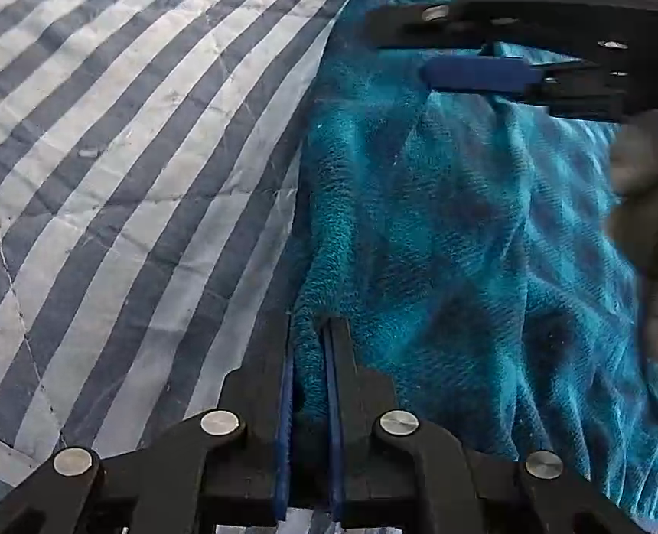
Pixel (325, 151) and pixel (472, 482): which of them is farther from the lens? Pixel (325, 151).
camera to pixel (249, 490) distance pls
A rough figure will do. 7 centimeters.
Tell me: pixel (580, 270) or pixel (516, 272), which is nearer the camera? Pixel (516, 272).
